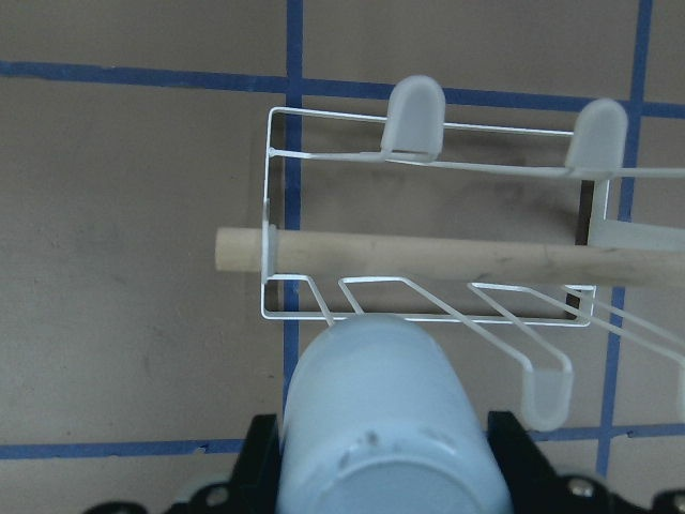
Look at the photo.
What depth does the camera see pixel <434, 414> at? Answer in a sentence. The z-distance from the camera to pixel <434, 414> is 130 millimeters.
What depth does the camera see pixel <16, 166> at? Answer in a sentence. The z-distance from the camera to pixel <16, 166> is 297 millimeters.
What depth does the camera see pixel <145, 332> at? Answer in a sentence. The z-distance from the camera to pixel <145, 332> is 321 millimeters.
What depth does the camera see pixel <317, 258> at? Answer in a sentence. The z-distance from the camera to pixel <317, 258> is 153 millimeters.
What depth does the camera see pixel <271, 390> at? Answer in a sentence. The z-distance from the camera to pixel <271, 390> is 338 millimeters.
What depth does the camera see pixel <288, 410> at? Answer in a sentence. The z-distance from the camera to pixel <288, 410> is 156 millimeters.
